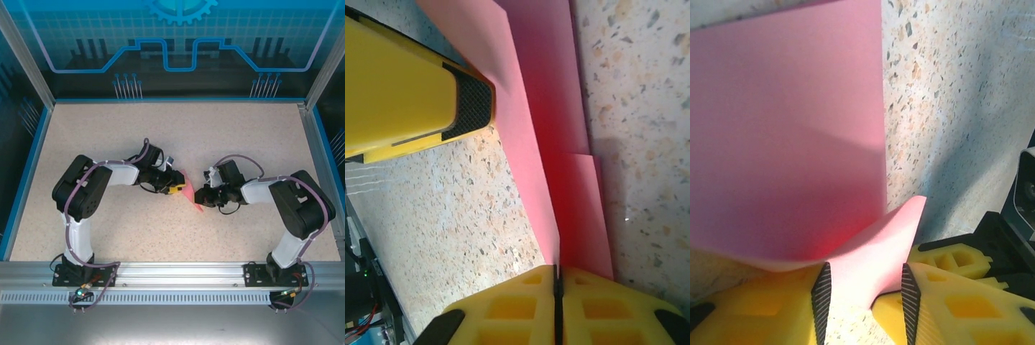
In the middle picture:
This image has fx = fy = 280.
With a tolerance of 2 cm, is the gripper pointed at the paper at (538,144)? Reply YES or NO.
NO
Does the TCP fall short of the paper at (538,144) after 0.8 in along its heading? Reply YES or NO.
NO
